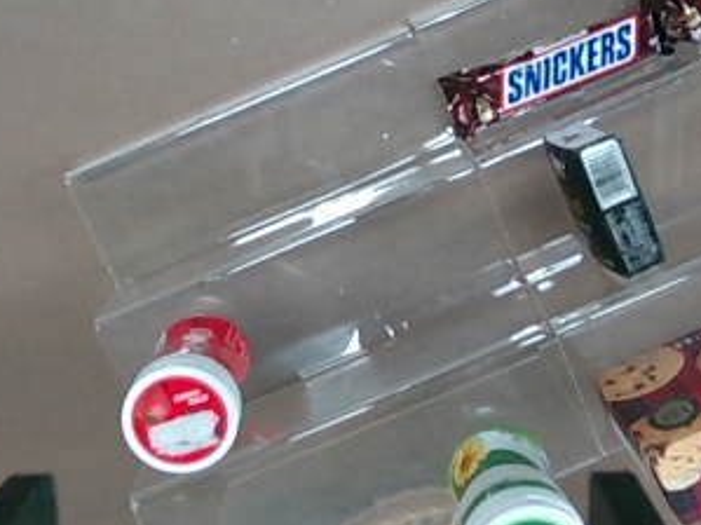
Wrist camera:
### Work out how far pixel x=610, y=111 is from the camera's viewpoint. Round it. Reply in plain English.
Estimated at 22 inches.

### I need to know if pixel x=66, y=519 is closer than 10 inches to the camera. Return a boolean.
False

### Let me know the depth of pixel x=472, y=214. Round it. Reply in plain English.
Approximately 23 inches.

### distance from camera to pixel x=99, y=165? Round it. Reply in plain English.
Estimated at 23 inches.

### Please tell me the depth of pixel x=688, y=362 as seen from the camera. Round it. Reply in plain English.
17 inches or so.

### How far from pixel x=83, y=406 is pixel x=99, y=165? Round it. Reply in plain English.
About 6 inches apart.

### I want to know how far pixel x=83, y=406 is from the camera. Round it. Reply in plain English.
The camera is 24 inches from pixel x=83, y=406.

